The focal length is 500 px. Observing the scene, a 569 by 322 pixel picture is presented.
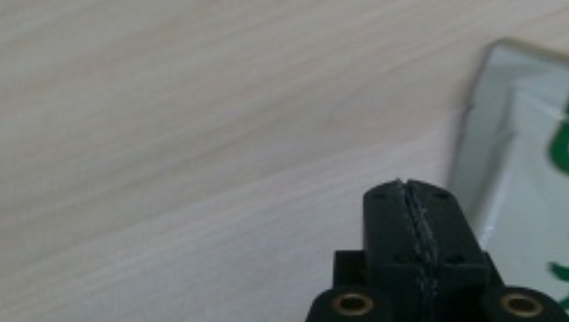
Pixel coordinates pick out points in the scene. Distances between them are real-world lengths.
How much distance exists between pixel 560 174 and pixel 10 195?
16.9cm

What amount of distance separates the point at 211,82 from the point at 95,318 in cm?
8.3

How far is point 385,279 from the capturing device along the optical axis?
2.96 inches

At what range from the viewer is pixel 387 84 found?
16.9cm

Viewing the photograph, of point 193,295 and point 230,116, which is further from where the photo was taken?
point 230,116

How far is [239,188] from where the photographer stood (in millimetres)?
161

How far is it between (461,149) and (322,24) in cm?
6.9

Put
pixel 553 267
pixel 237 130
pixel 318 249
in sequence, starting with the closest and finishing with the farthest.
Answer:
pixel 553 267
pixel 318 249
pixel 237 130

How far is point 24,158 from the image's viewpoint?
0.580 feet

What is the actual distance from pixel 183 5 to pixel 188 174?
6.8 centimetres

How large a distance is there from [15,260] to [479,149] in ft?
0.472

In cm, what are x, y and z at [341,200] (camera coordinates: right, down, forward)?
(1.8, 1.2, 15.4)

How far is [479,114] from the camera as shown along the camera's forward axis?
0.499 ft

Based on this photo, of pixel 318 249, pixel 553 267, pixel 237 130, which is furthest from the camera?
pixel 237 130

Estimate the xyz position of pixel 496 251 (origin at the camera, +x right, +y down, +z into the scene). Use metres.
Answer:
(0.058, 0.024, 0.129)

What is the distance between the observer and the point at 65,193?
0.169 meters

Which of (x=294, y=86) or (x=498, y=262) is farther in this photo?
(x=294, y=86)

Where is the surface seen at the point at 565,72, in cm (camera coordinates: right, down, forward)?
(8.9, -2.8, 14.9)

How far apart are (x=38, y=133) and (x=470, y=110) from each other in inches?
5.59

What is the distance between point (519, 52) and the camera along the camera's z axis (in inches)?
6.24

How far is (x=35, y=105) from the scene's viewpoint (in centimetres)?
18.5

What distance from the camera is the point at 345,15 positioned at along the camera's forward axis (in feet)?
0.603

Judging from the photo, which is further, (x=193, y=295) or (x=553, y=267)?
(x=193, y=295)
